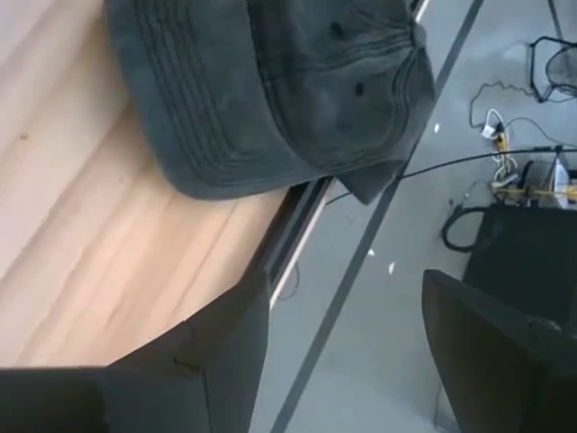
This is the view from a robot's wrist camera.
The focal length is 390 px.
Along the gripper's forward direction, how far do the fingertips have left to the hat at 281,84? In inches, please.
5.7
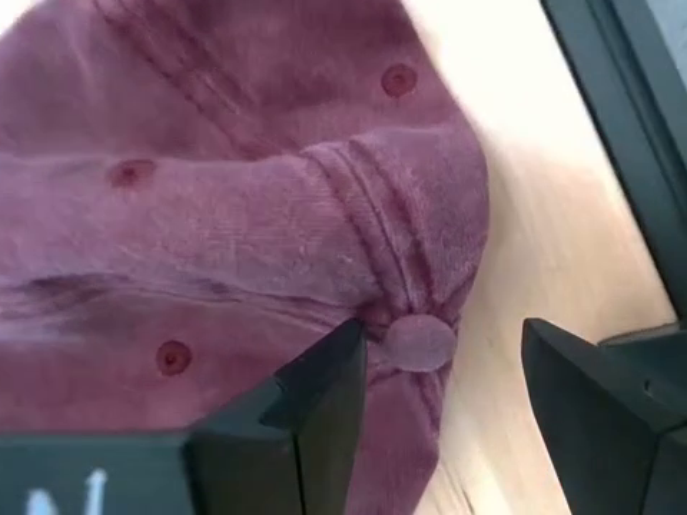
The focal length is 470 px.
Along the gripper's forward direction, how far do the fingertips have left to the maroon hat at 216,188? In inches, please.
0.2
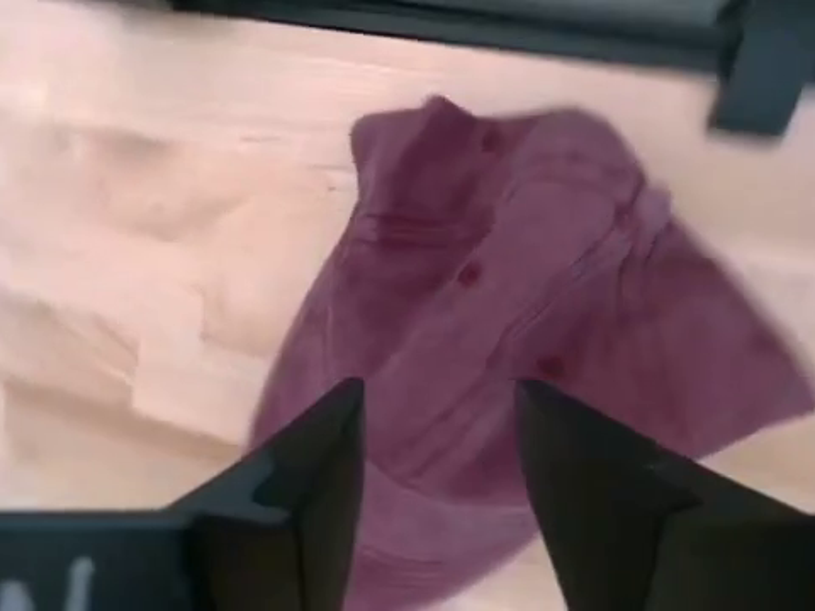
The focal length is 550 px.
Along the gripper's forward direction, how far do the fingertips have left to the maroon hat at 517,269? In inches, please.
3.5
